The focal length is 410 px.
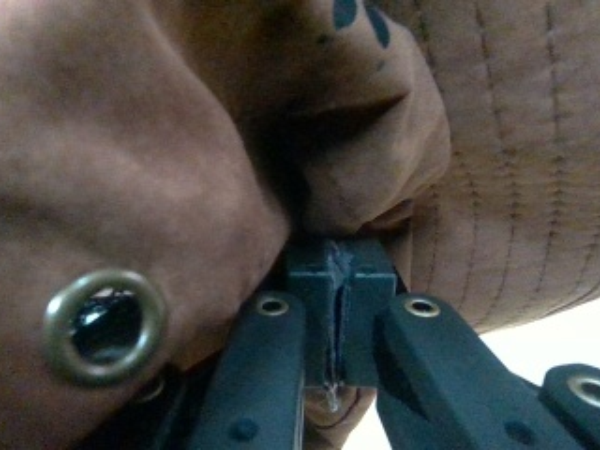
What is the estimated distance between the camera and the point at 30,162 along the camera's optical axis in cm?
6.3

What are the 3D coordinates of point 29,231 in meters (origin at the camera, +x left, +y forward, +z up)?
(0.045, 0.065, -0.001)

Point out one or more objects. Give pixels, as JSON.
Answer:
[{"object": "brown fabric", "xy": [355, 188]}, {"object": "brass eyelet", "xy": [105, 323]}]

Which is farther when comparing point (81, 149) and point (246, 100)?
point (246, 100)

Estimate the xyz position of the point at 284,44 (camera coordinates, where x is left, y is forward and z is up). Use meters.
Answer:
(0.003, 0.084, 0.038)

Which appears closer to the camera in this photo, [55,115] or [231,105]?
[55,115]

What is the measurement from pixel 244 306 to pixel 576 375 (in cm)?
5.4

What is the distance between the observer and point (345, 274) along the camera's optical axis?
8.7 centimetres

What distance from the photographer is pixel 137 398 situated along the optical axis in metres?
0.06

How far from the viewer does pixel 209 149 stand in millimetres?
83

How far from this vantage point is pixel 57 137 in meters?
0.07

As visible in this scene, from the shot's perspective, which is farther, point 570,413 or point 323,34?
point 323,34

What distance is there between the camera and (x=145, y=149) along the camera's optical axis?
0.07 metres

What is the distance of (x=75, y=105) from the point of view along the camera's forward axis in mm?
67

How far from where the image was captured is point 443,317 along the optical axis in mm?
74

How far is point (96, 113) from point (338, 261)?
0.06 meters

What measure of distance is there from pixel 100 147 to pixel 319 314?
53 millimetres
